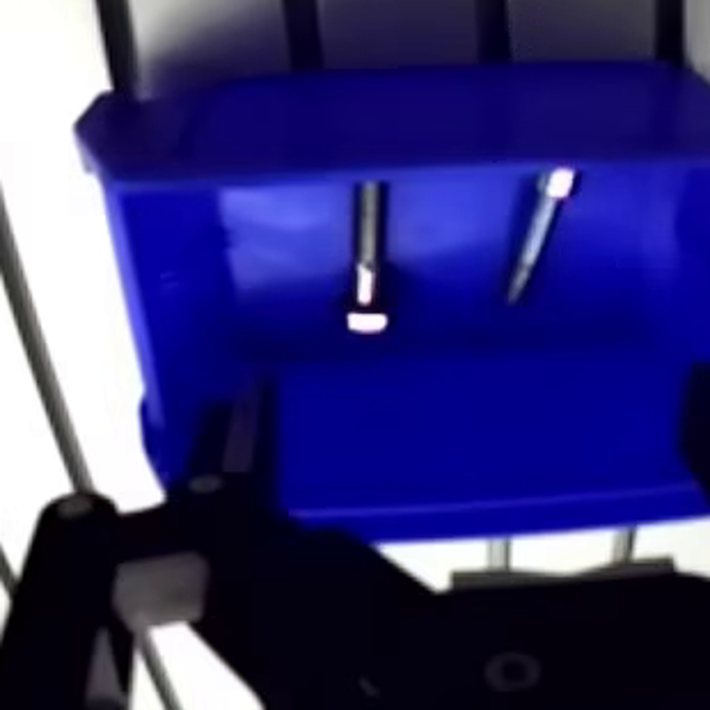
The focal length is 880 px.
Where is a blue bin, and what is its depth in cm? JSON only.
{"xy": [440, 124], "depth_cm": 19.1}
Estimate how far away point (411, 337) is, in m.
0.264
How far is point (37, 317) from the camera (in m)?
0.276
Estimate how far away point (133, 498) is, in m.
0.308
